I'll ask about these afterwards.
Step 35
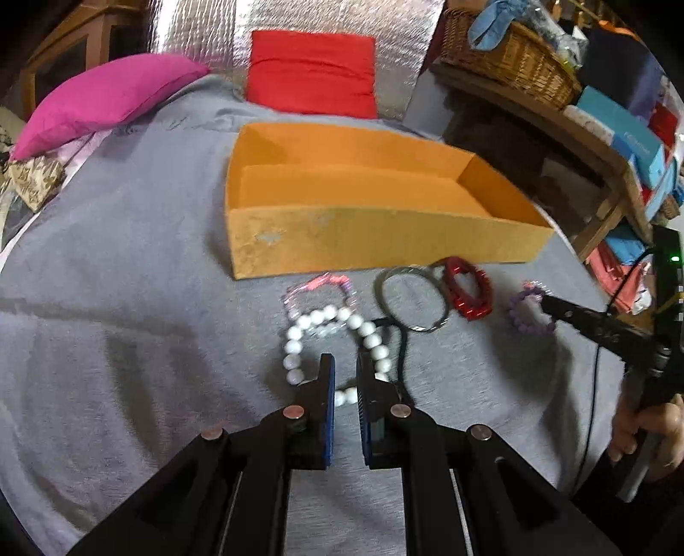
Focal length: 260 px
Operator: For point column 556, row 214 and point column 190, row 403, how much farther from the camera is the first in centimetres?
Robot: approximately 49.2 cm
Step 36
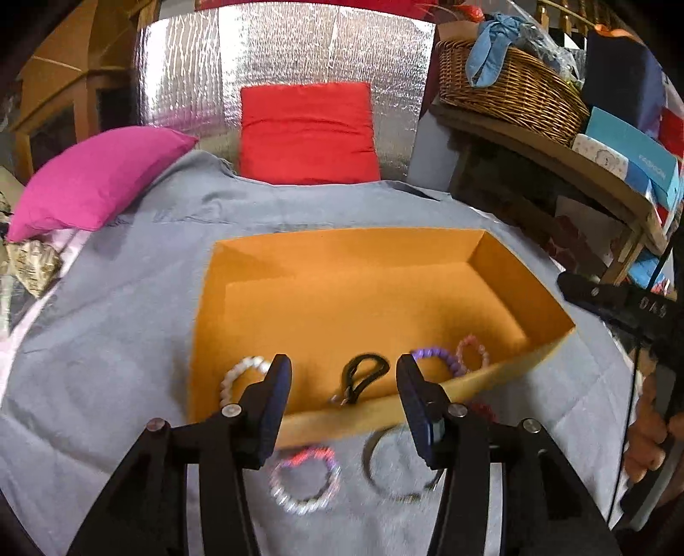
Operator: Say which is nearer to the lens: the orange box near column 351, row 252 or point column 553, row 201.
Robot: the orange box near column 351, row 252
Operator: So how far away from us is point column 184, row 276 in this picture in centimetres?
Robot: approximately 29.8 cm
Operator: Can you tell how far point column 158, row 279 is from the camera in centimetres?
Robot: approximately 28.7 cm
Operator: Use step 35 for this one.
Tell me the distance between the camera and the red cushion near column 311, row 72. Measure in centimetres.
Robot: approximately 55.4 cm
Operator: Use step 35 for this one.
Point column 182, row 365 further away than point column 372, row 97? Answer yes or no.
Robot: no
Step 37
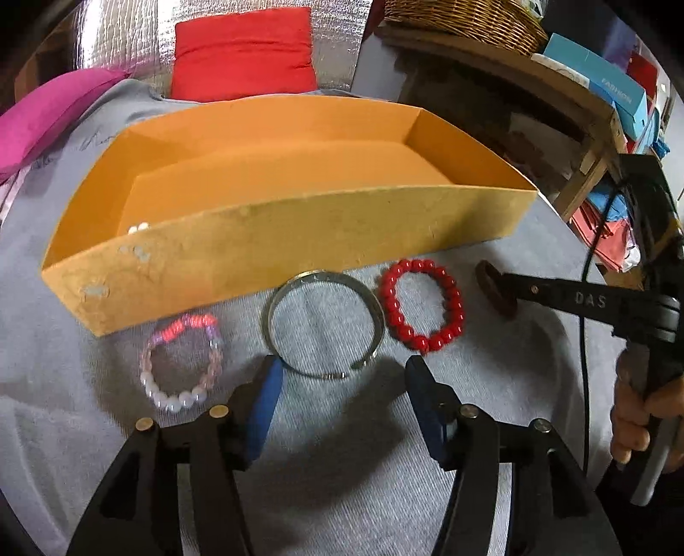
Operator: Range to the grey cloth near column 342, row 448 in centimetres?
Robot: approximately 10.3 cm
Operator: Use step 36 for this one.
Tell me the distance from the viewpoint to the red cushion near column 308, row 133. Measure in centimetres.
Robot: approximately 62.2 cm
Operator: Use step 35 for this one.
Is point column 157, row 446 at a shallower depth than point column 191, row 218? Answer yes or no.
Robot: yes
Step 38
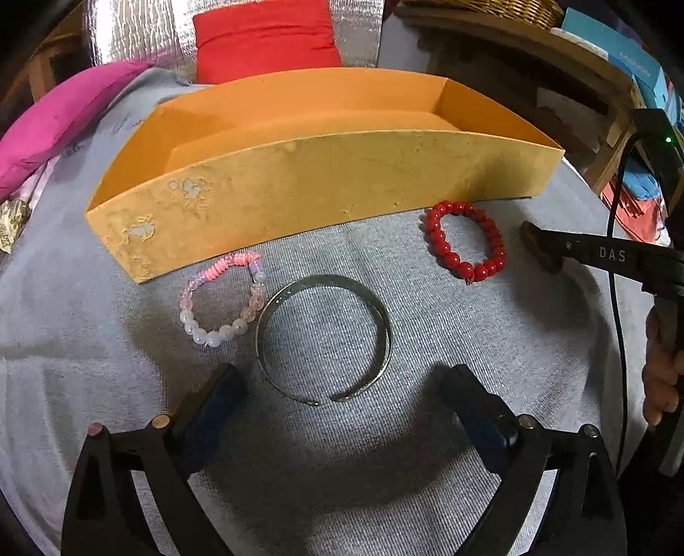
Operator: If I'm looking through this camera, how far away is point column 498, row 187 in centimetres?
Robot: approximately 17.0 cm
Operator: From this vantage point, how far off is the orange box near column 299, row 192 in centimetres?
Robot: approximately 12.4 cm
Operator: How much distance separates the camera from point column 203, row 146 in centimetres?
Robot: approximately 21.4 cm
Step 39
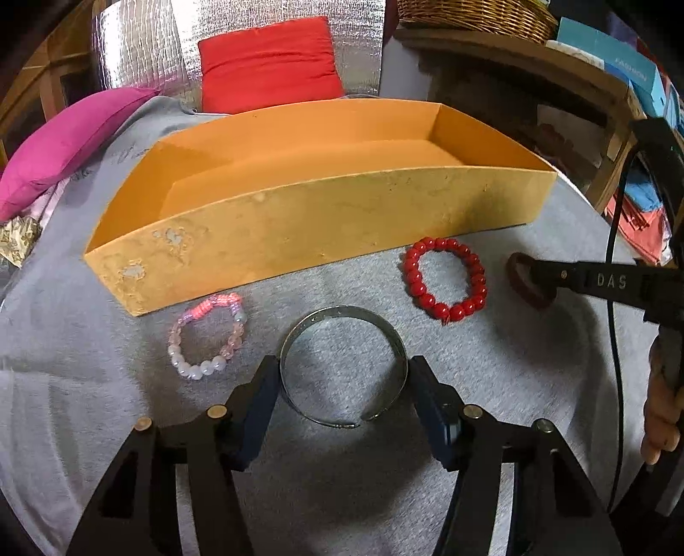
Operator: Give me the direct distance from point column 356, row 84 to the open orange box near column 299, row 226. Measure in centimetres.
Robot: approximately 91.3 cm
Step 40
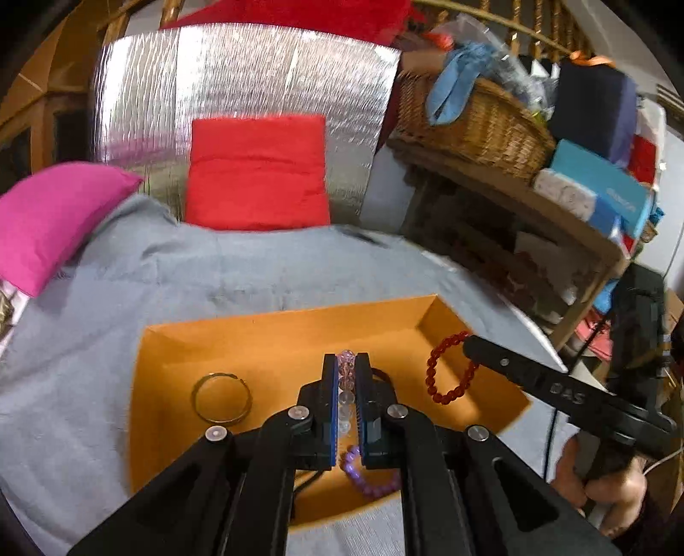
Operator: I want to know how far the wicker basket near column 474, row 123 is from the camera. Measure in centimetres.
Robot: approximately 45.2 cm
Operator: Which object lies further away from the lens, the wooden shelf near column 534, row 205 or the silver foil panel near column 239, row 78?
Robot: the silver foil panel
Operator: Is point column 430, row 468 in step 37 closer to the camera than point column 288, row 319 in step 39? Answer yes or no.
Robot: yes
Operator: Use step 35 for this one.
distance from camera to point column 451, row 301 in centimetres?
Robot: approximately 20.6 cm
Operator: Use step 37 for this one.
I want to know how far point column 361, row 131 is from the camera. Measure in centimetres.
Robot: approximately 27.7 cm
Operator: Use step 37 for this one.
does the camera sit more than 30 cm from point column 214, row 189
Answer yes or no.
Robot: no
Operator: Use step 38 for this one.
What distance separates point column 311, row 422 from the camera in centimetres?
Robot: approximately 9.9 cm
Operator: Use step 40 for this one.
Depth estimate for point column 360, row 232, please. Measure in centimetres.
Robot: approximately 61.4 cm
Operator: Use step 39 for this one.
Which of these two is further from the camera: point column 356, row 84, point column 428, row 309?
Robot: point column 356, row 84
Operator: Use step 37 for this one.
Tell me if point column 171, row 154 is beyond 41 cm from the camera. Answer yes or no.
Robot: no
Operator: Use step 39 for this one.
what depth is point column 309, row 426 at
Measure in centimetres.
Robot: approximately 10.8 cm
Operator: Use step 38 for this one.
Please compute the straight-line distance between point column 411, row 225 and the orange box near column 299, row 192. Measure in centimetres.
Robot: approximately 7.4 cm
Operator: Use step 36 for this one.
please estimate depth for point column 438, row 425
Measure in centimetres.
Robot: approximately 6.9 cm
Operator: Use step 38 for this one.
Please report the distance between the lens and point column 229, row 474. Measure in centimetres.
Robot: approximately 8.4 cm
